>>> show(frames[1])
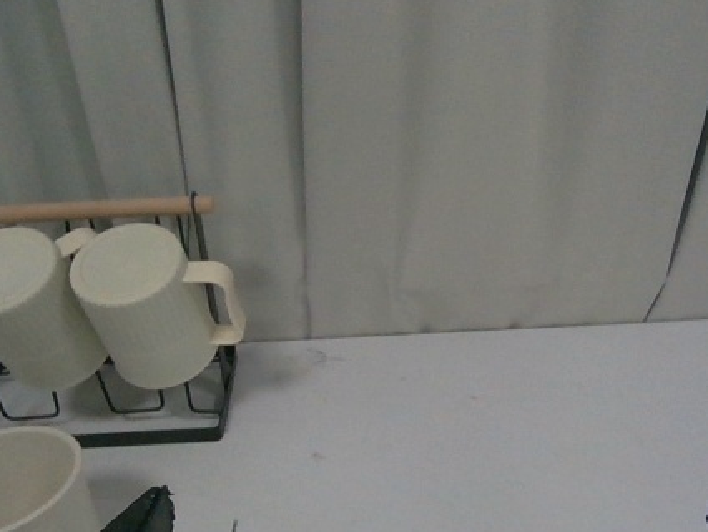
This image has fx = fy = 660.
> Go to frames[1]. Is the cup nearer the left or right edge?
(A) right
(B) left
(B)
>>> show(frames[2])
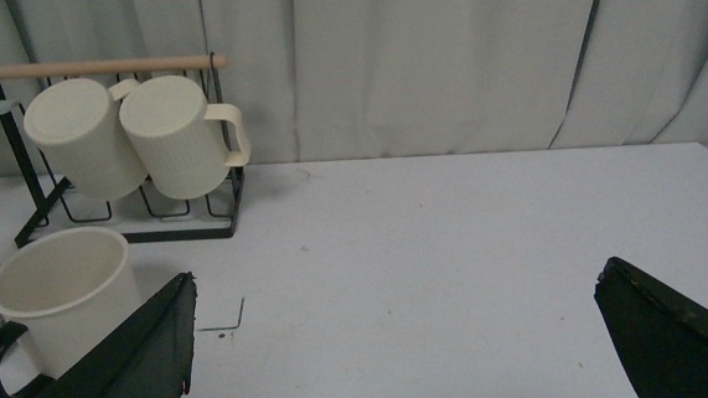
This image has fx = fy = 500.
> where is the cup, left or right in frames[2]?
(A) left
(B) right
(A)
